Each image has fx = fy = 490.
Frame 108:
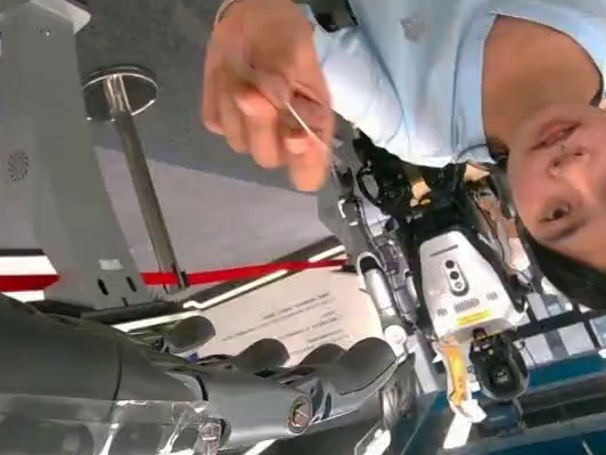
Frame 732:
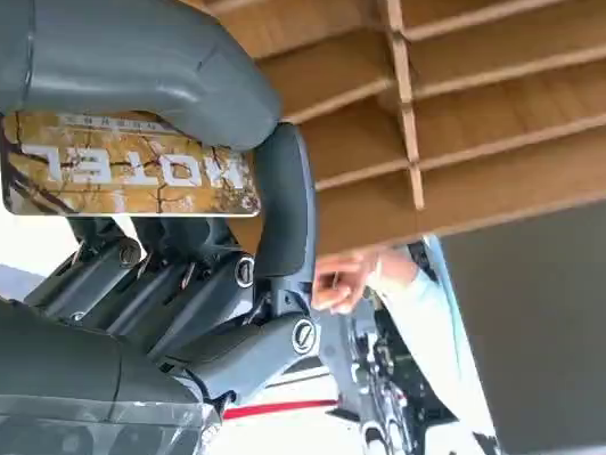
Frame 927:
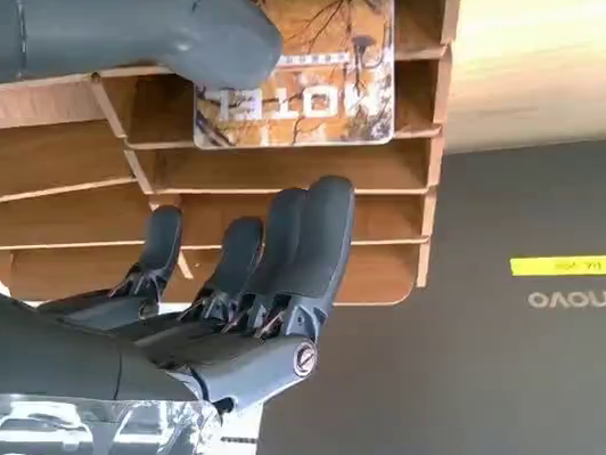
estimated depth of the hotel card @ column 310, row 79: 13 cm
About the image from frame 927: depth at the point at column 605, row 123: 34 cm
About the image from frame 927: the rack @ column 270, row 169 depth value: 18 cm
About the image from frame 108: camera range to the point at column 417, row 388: 517 cm
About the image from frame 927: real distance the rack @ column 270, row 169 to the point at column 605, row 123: 27 cm
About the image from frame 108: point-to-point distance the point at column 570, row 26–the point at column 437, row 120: 19 cm
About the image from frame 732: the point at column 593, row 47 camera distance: 16 cm
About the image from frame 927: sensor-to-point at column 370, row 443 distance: 25 cm
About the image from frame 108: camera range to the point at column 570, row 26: 61 cm
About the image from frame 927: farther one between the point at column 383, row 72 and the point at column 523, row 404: the point at column 523, row 404
